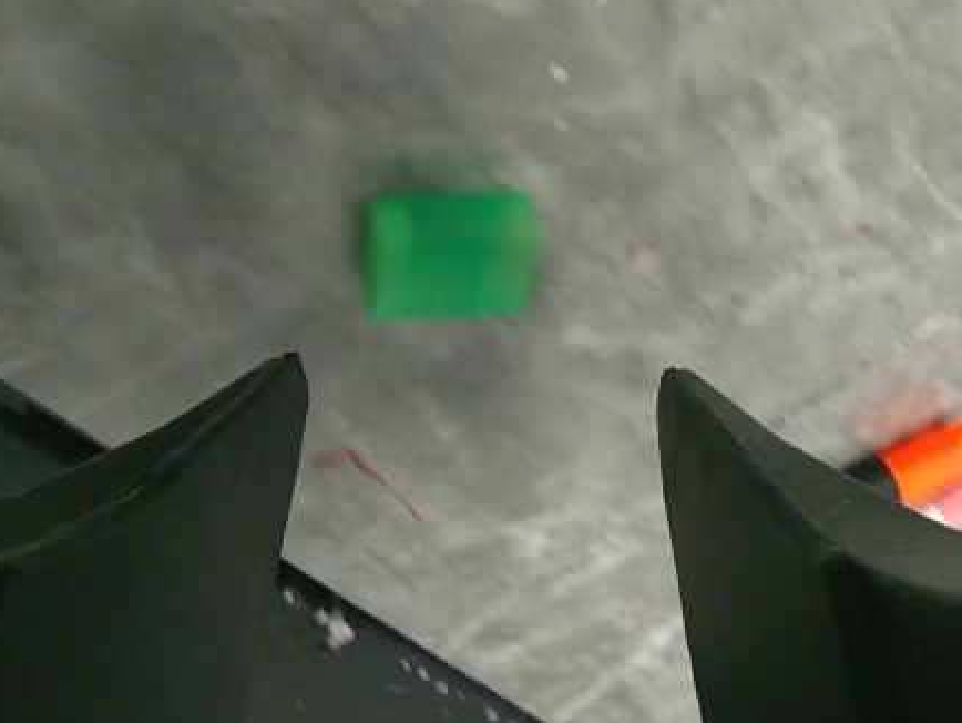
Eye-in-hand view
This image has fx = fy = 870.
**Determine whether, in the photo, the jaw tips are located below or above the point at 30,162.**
below

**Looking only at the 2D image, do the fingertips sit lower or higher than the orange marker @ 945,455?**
higher

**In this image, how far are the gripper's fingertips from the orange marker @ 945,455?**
211 mm

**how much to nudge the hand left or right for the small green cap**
7 mm to the left

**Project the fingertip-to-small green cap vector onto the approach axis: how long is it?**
26 mm

